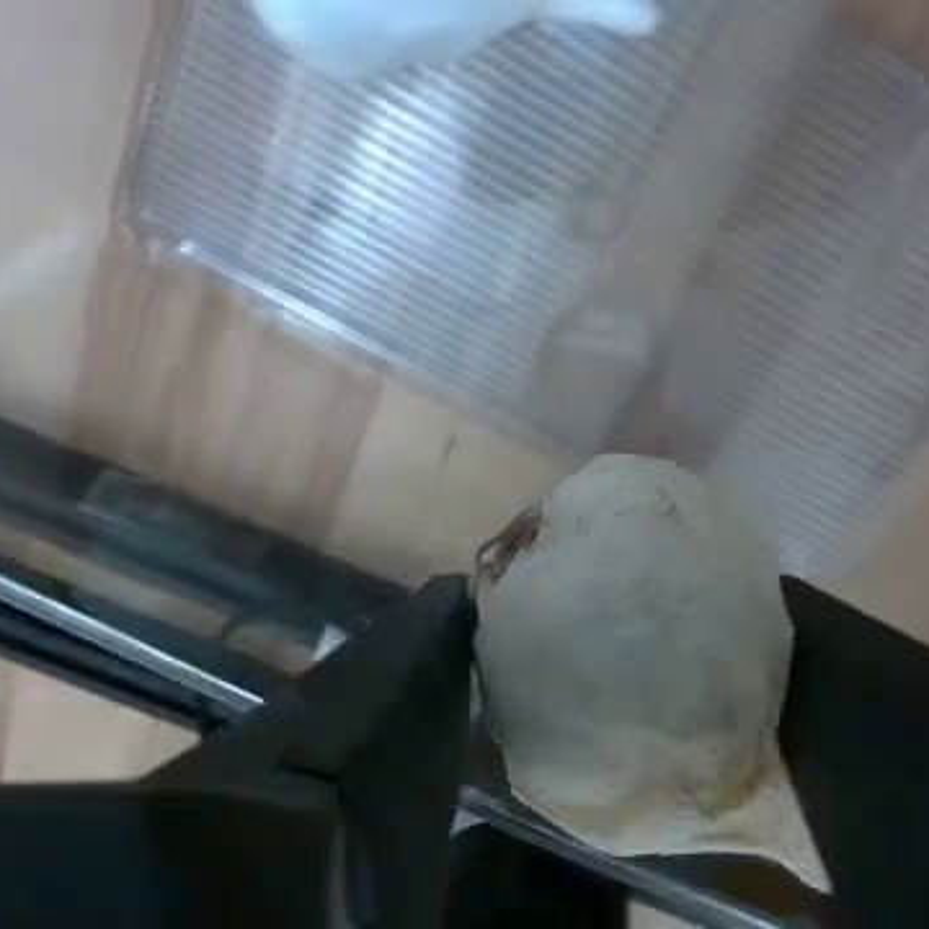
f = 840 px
- How big is the gap between the gripper tips and the white garlic? Round it.
- 2 centimetres
